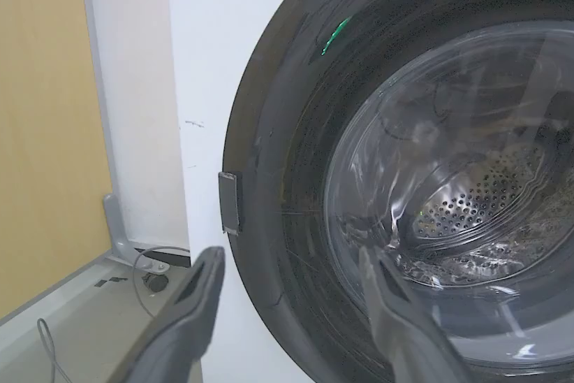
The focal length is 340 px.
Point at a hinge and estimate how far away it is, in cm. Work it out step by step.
Pixel: (230, 201)
Edges: (229, 171), (231, 234)
Span in pixels = √((231 - 229)² + (234 - 171)²) = 63 px
Real span ≈ 6.1 cm
Distance = focal length · real span / span in pixels = 340 · 6.1 / 63 = 32.9 cm
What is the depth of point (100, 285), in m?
1.003
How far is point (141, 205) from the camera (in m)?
1.029
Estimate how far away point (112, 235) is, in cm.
100.9
